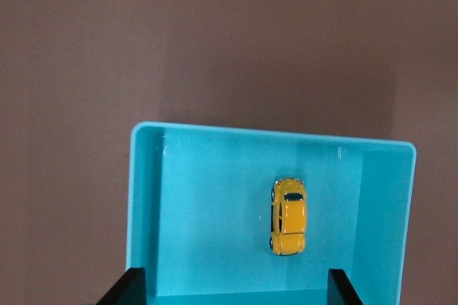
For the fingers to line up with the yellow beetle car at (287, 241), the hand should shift 0.049 metres right.
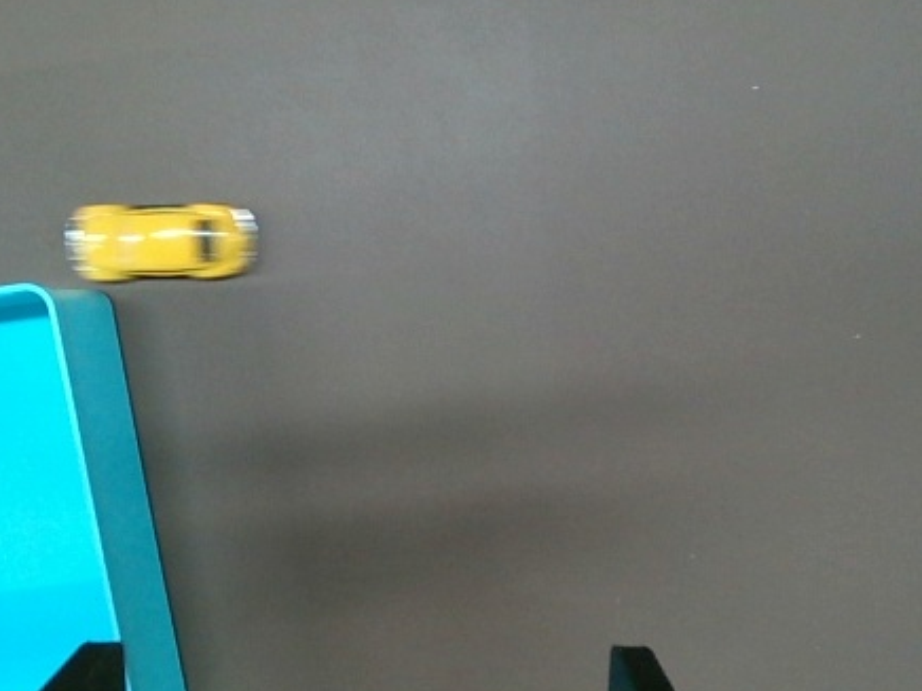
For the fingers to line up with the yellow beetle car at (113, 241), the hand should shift 0.184 metres left.
